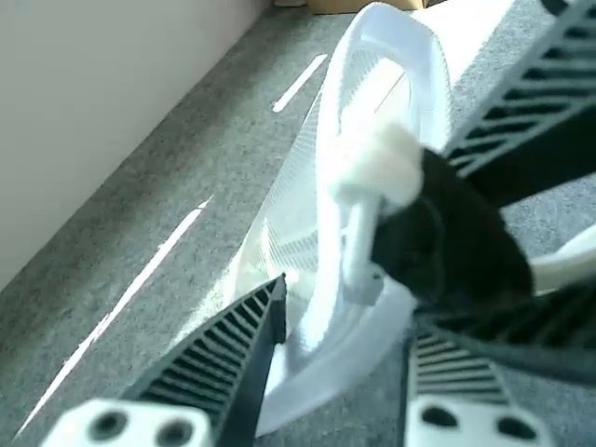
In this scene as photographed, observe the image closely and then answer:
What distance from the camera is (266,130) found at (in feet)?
1.370

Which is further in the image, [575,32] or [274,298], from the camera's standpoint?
[274,298]

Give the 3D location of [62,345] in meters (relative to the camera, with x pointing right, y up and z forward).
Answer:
(-0.190, -0.100, 0.342)

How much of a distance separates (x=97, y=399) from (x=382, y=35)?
0.296 m

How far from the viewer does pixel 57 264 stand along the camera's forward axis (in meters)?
0.411

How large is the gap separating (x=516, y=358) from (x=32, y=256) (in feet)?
1.587

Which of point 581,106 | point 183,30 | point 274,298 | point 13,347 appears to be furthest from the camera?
point 183,30

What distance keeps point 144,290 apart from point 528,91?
33.1cm

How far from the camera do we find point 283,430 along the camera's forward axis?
0.777 feet

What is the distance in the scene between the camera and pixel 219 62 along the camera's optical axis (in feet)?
1.793

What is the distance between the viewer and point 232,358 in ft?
0.303

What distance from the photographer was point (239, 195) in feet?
1.224

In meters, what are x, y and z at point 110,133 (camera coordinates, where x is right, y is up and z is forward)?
(-0.207, 0.098, 0.466)

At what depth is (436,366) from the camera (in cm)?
8.8

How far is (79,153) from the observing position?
446 millimetres

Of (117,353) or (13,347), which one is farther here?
(13,347)

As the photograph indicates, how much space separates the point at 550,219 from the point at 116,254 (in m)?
0.346
